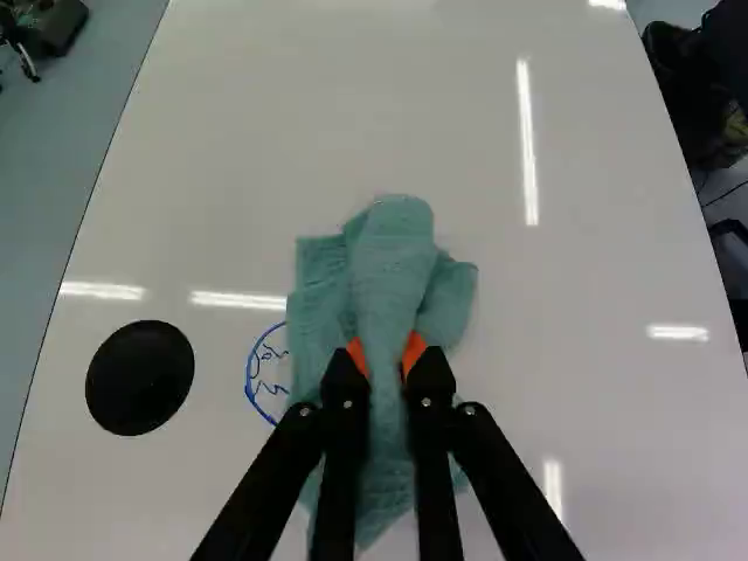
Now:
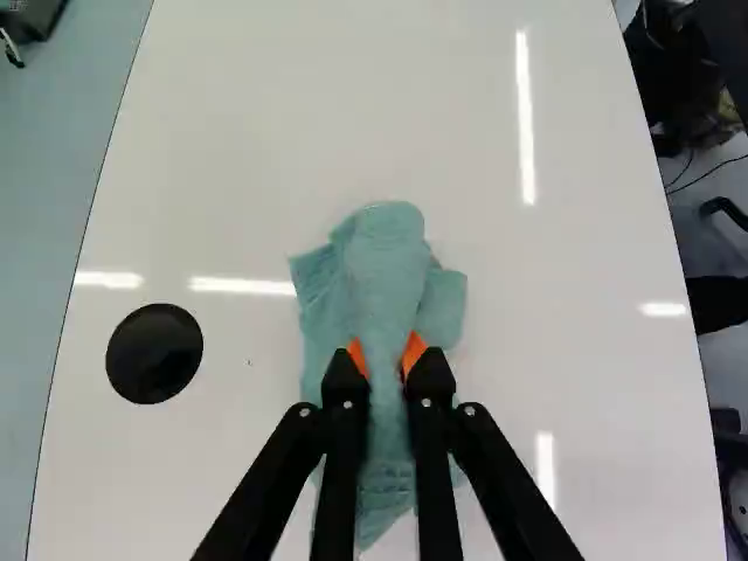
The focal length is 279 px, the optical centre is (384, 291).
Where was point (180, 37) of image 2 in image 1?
[191, 48]
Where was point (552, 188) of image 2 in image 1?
[580, 200]
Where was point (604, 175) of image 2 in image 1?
[636, 188]
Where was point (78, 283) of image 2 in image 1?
[66, 294]
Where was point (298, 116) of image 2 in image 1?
[309, 124]
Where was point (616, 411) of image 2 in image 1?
[666, 452]
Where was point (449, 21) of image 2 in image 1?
[465, 34]
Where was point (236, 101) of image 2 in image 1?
[245, 109]
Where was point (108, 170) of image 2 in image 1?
[107, 176]
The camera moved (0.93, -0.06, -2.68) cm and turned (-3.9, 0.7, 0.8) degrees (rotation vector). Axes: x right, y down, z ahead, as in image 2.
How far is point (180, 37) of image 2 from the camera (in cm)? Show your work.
Match in image 1: (191, 48)
Lens distortion: too large to triangulate
Estimated depth: about 33.0 cm
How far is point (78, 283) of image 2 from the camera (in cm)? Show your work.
Match in image 1: (66, 294)
Lens distortion: too large to triangulate
Estimated depth: about 26.5 cm
